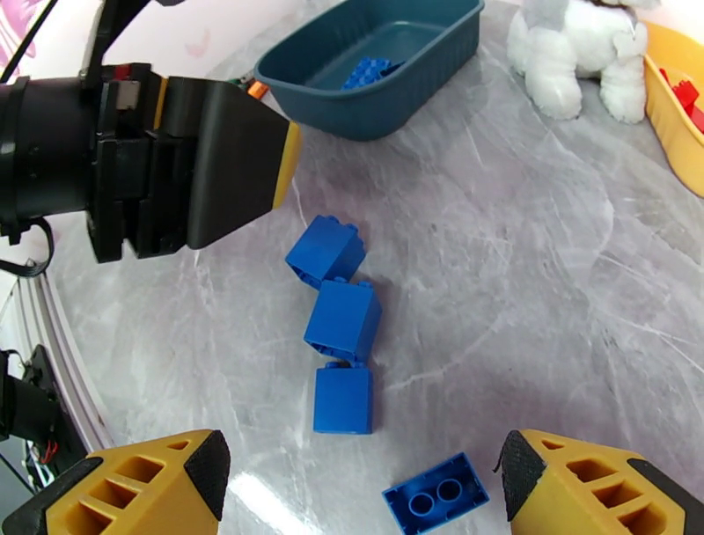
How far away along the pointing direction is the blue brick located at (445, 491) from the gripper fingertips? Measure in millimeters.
34 mm
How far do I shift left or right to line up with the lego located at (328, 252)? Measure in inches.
left 0.9 in
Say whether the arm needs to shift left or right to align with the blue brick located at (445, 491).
right
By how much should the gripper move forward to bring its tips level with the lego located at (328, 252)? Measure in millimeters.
151 mm
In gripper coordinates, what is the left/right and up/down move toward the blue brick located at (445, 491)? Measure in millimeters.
right 42 mm; down 91 mm
